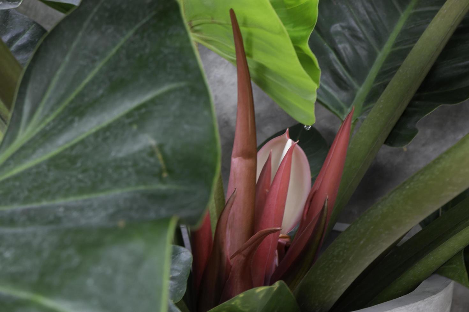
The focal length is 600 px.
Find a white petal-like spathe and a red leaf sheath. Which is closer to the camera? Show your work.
White petal-like spathe: at (295, 177), depth ≈ 59.0 cm
Red leaf sheath: at (242, 152), depth ≈ 52.1 cm
Depths: 52.1 < 59.0
Closer to the camera: red leaf sheath
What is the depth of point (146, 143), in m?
0.318
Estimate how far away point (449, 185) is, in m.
0.409
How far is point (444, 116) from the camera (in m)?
0.770
